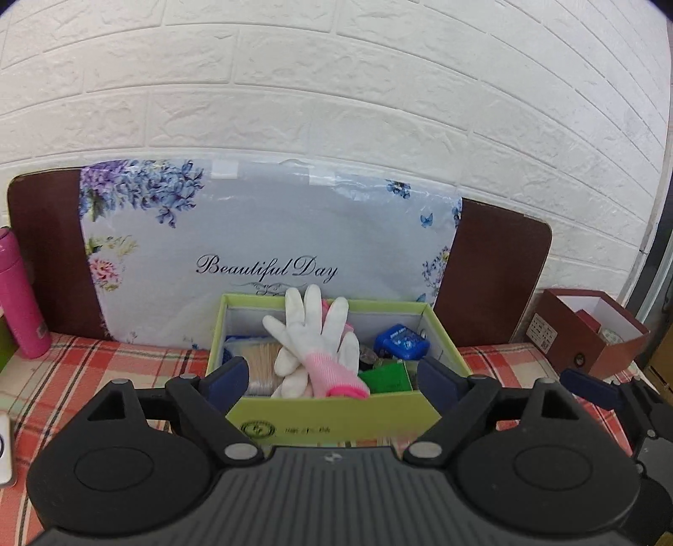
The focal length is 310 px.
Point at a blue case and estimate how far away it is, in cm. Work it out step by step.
Position in the image: (399, 341)
Endpoints: (376, 336), (429, 348)
Size in the image = sqrt((429 - 376)^2 + (348 - 336)^2) = 54 px
Real size ≈ 7.3 cm
Depth = focal length * real size / size in the image = 310 * 7.3 / 54 = 41.9 cm
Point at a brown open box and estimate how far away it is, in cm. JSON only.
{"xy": [588, 336], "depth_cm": 38.9}
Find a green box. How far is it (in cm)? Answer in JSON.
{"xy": [386, 377], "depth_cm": 33.7}
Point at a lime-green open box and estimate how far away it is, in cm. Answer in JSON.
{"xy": [332, 414], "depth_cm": 27.8}
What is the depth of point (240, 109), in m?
0.295
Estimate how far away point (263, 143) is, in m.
0.321
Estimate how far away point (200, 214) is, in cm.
32.2
